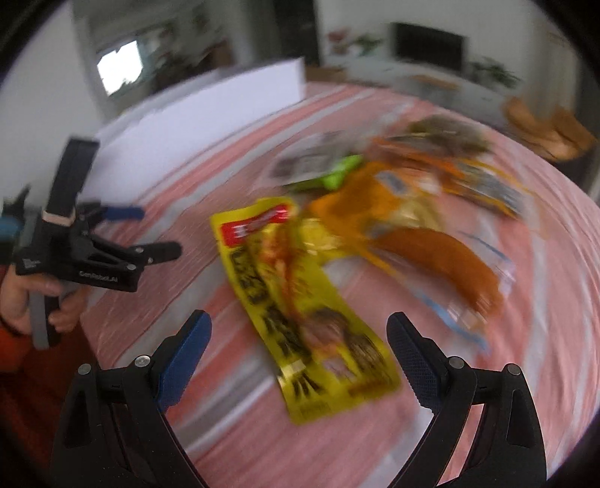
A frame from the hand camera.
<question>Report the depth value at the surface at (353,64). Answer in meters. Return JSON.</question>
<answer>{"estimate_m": 2.147}</answer>
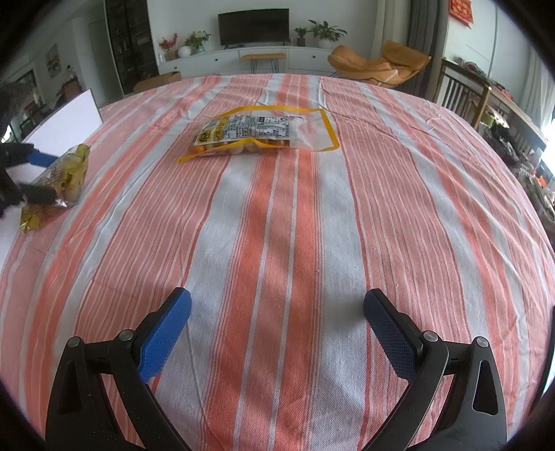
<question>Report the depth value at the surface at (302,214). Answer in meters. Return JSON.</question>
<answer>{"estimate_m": 0.154}</answer>
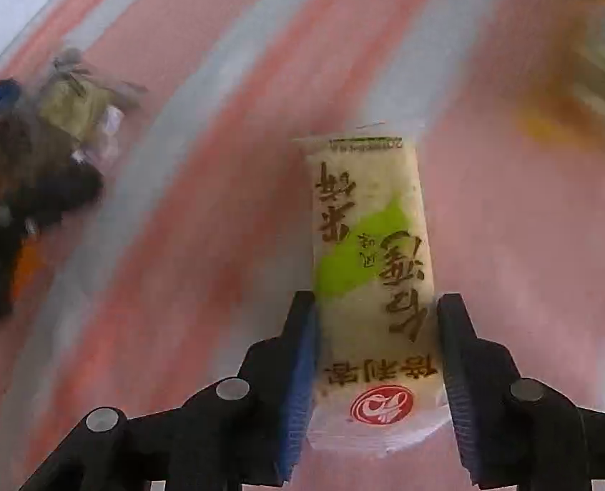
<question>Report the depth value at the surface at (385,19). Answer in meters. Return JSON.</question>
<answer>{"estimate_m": 0.160}</answer>
